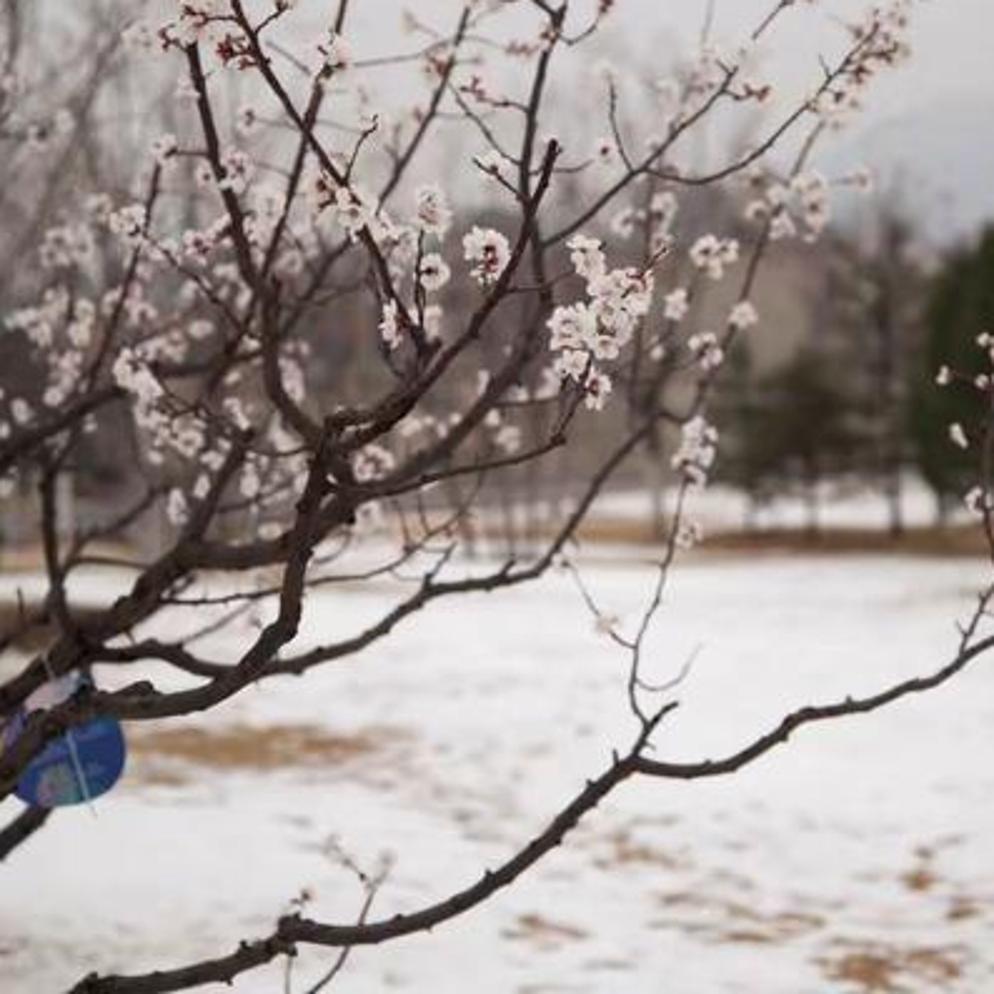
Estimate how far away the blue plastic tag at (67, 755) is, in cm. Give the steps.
Edge pixels: (64, 676), (64, 808)
True span ≈ 30.5 cm
Span in the image = 808 - 676 = 132 px
Focal length ≈ 1450 px
Distance = focal length · true span / span in the image = 1450 · 30.5 / 132 = 335.0 cm
